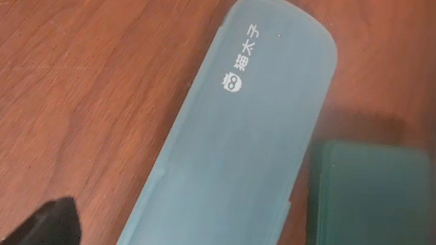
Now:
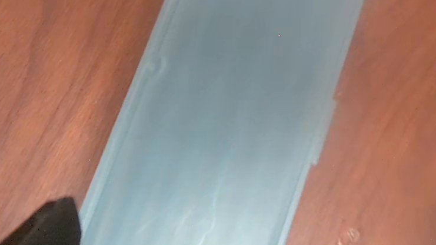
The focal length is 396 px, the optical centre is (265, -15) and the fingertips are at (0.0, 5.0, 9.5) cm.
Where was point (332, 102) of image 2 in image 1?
[288, 203]
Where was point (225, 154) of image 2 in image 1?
[206, 242]
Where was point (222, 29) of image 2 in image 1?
[213, 146]
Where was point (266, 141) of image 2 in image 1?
[237, 232]
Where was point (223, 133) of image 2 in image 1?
[206, 226]
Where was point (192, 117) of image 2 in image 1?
[185, 214]
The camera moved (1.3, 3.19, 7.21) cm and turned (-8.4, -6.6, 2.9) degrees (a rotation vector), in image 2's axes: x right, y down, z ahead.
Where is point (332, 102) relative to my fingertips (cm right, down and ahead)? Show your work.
Same point in image 1: (288, 203)
Lens distortion: small, but non-square pixels can throw off triangulation
Depth by eye ≈ 16.8 cm
Right of the camera ≈ 2.8 cm
Down from the camera ≈ 4.7 cm
From the fingertips = (right, down, depth) - fingertips = (2.8, 4.7, 16.8) - (0.0, 5.0, 9.5) = (2.8, -0.3, 7.3) cm
Between the fingers? no
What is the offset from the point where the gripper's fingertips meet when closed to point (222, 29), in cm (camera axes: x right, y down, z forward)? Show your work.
Same point in image 1: (213, 146)
Lens distortion: small, but non-square pixels can throw off triangulation
Depth by eye ≈ 16.2 cm
Right of the camera = (x - centre x) * depth / focal length = (222 - 265) * 16.2 / 396 = -1.8 cm
Down from the camera = (y - centre y) * depth / focal length = (29 - (-15)) * 16.2 / 396 = 1.8 cm
From the fingertips = (right, down, depth) - fingertips = (-1.8, 1.8, 16.2) - (0.0, 5.0, 9.5) = (-1.8, -3.2, 6.7) cm
Between the fingers? no
